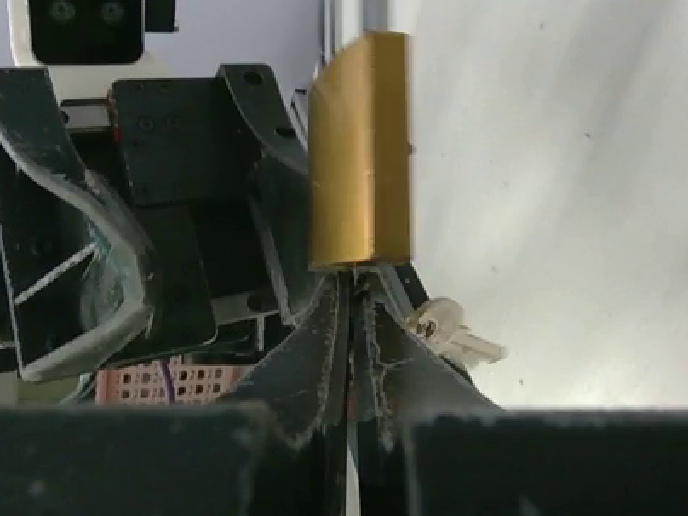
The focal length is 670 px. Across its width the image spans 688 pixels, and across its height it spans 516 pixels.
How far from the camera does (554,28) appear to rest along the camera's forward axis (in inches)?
11.83

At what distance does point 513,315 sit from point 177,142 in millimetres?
181

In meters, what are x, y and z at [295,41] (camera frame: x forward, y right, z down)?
(0.709, -0.053, -0.235)

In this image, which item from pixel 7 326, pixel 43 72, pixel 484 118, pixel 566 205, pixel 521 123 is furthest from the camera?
pixel 484 118

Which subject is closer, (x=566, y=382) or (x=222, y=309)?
(x=222, y=309)

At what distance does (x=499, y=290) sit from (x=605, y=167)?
9.2cm

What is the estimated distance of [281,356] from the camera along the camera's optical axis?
0.319 ft

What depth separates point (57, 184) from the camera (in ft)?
0.570

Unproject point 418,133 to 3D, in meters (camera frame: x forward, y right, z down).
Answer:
(0.433, 0.049, -0.082)

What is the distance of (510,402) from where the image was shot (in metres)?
0.325

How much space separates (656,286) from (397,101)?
16.0cm

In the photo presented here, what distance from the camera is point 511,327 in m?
0.326

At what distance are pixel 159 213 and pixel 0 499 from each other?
201mm

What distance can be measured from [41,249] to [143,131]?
56 mm

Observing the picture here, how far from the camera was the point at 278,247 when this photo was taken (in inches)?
8.54

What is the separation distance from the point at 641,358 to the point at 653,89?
0.101 metres

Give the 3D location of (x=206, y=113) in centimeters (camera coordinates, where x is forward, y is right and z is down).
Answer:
(24.2, -5.0, -5.3)

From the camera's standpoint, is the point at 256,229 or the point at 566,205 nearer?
the point at 256,229

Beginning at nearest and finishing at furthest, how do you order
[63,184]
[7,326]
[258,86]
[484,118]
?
1. [63,184]
2. [258,86]
3. [7,326]
4. [484,118]

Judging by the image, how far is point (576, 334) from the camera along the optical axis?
280 mm

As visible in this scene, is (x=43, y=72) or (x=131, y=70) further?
(x=131, y=70)

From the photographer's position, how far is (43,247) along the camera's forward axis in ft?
0.655

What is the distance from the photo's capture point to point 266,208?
0.223 m
